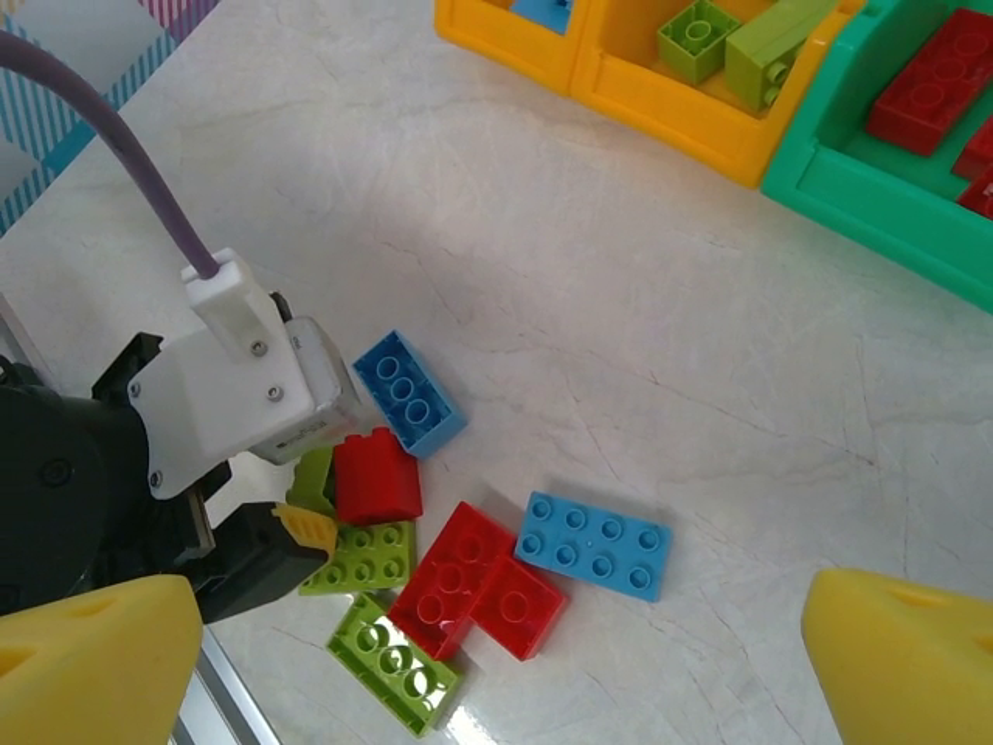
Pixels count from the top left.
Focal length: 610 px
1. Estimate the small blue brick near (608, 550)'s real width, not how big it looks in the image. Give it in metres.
0.030
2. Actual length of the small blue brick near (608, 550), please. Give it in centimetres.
6.2
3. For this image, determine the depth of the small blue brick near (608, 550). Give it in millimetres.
260
